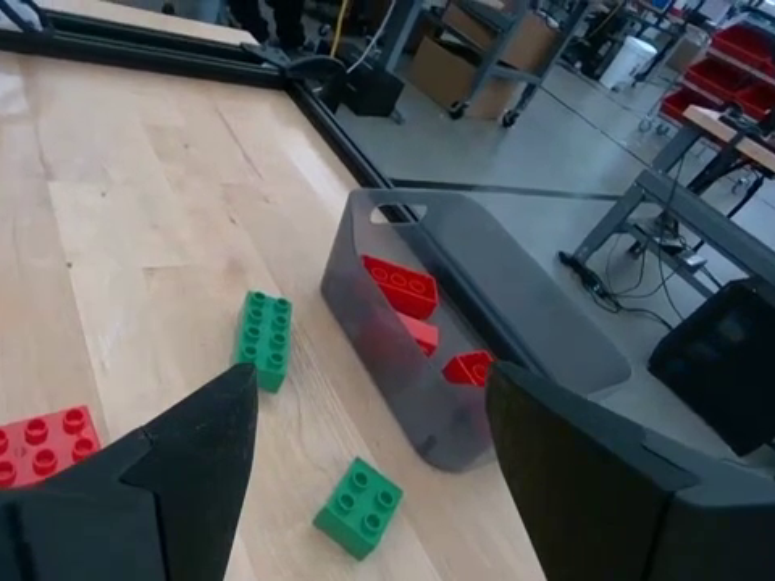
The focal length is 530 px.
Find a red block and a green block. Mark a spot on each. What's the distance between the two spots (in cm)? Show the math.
Red block: at (5, 457), depth ≈ 22.3 cm
Green block: at (354, 517), depth ≈ 26.1 cm
Difference across the image ≈ 15.8 cm
Depth difference = 26.1 - 22.3 = 3.8 cm
Straight-line distance = sqrt(difference across the image^2 + depth difference^2) = sqrt(15.8^2 + 3.8^2) = 16.3 cm
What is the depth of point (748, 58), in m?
2.772
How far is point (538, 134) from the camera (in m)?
3.831
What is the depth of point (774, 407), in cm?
182.8
